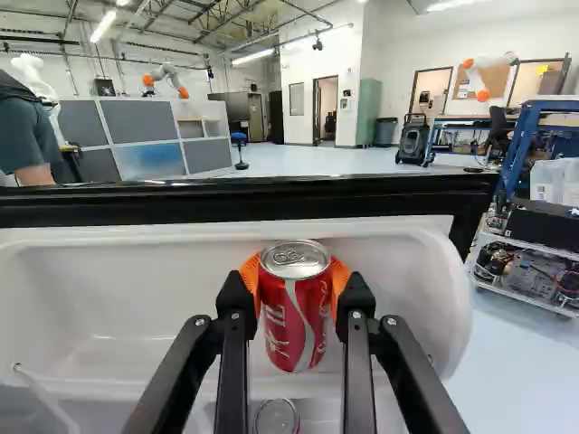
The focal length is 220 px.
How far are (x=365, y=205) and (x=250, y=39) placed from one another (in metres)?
8.805

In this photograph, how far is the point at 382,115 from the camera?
6860mm

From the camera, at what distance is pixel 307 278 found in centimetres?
13.8

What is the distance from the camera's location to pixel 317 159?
519.6 cm

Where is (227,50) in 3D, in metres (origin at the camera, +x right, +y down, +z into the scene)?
(-2.272, -5.687, 6.960)

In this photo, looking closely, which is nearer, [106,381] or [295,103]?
[106,381]

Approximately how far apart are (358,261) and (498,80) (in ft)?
25.071

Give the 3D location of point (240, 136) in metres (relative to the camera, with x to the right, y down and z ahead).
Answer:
(-1.134, -1.745, 4.279)

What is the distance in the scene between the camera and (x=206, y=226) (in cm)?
17.7

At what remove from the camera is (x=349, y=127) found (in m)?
6.675

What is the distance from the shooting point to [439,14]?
17.161 feet

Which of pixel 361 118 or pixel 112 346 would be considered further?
pixel 361 118

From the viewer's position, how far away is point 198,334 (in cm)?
11.4

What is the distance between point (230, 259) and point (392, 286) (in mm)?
153

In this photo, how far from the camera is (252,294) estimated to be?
0.131 metres

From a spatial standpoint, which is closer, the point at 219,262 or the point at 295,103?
the point at 219,262

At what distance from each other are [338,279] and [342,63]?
300.64 inches
